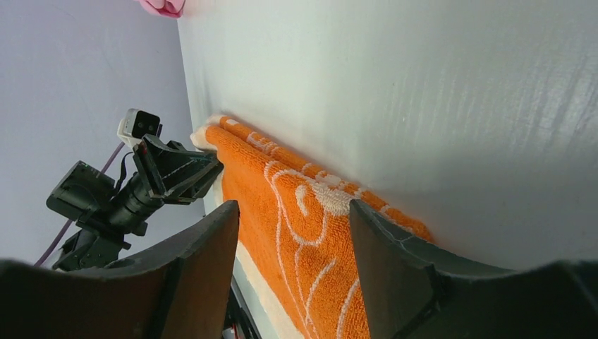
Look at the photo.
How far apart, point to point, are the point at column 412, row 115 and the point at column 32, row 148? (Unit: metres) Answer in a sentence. My estimate is 0.774 m.
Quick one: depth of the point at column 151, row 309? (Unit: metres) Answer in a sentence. It's about 0.061 m away.
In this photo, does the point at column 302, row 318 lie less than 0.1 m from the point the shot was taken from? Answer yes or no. no
